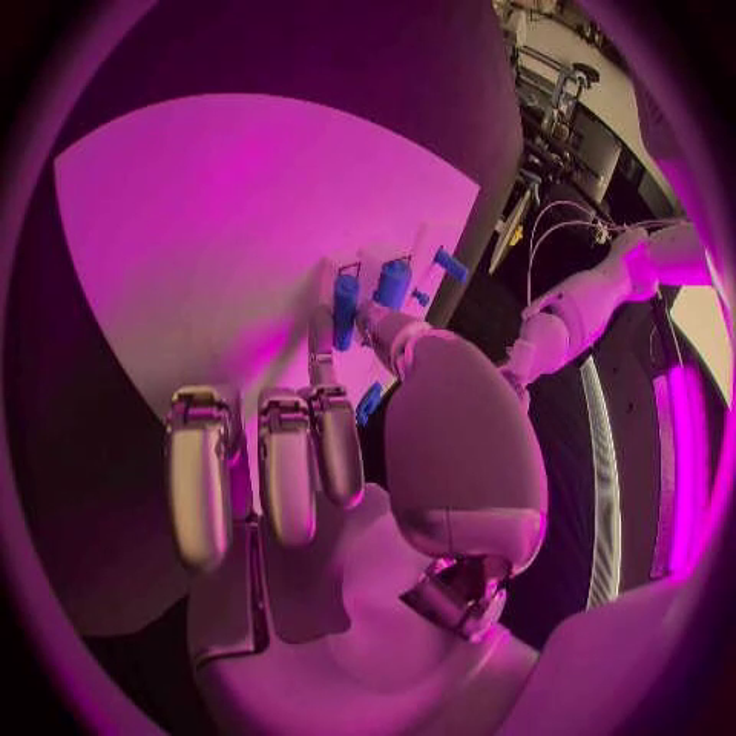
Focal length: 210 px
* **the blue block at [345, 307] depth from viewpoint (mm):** 117
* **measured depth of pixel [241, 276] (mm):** 82
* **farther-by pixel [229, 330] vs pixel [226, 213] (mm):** 29
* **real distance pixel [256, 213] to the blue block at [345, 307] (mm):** 63
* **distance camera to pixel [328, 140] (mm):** 74
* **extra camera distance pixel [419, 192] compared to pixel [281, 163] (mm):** 81
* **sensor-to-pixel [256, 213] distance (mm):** 72
